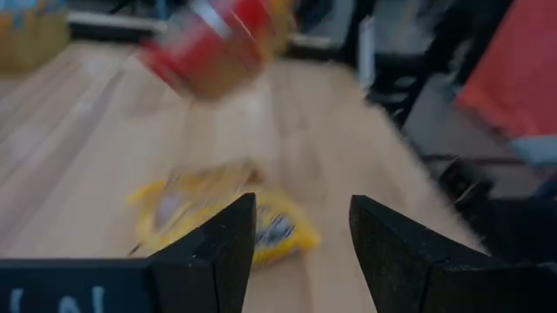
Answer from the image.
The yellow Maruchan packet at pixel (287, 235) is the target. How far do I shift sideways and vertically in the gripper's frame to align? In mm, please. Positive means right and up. (-4, -97)
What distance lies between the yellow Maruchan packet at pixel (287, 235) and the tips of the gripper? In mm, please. 156
